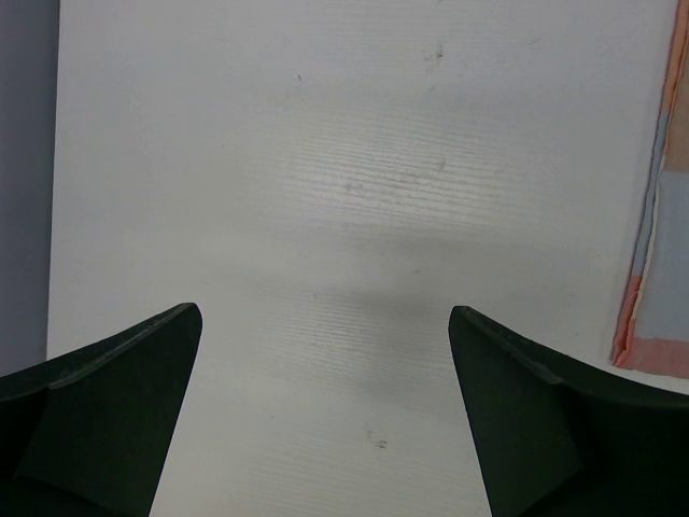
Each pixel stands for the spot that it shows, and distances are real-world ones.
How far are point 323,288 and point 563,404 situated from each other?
235mm

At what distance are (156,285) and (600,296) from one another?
0.317m

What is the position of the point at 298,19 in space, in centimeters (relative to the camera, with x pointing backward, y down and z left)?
(-28.7, -16.9, 2.8)

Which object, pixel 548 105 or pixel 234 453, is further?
pixel 234 453

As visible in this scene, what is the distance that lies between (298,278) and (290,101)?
12.5 cm

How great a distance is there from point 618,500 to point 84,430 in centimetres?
9.6

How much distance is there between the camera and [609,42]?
0.255 m

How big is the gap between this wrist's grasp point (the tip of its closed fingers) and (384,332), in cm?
15.7

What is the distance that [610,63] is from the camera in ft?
0.840

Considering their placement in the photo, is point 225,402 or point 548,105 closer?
point 548,105

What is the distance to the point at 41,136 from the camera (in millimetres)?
341

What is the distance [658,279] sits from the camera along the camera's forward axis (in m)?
0.262

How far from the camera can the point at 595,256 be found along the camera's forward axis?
10.58 inches

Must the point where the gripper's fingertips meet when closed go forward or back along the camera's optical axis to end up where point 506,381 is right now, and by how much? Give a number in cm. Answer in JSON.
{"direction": "back", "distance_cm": 5.1}

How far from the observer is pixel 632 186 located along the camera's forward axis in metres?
0.261

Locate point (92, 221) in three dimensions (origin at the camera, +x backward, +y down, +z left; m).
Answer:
(-0.331, -0.035, 0.197)

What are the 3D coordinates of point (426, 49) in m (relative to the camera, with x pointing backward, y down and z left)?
(-0.274, -0.142, -0.057)

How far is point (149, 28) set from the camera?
0.307 metres

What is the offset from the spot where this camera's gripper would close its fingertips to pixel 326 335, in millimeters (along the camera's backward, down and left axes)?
(-157, 34, 4)

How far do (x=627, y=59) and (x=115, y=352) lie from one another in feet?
1.027

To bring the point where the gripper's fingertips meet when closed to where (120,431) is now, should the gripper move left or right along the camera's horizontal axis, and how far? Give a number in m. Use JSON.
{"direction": "left", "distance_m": 0.045}

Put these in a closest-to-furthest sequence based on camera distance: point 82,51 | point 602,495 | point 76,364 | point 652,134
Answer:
point 602,495, point 76,364, point 652,134, point 82,51

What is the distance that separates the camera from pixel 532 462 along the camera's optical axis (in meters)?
0.086

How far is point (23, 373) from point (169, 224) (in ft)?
0.814

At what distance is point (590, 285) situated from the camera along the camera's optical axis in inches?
10.68

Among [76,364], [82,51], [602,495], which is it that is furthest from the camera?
[82,51]

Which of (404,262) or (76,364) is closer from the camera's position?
(76,364)
